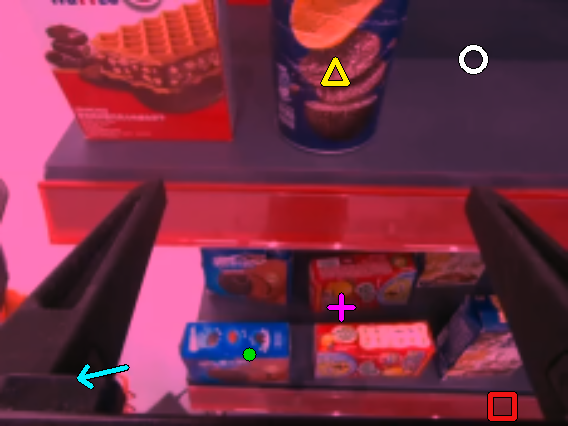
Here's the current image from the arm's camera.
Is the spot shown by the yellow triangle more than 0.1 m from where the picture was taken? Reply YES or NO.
YES
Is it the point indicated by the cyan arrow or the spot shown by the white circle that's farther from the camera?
spot shown by the white circle
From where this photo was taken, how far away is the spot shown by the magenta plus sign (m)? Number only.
0.588
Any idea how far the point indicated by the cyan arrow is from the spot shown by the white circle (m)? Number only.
0.337
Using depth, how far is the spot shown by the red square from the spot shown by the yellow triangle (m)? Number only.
0.527
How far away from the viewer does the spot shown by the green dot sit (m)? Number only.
0.474
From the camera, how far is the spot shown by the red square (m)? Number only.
0.509
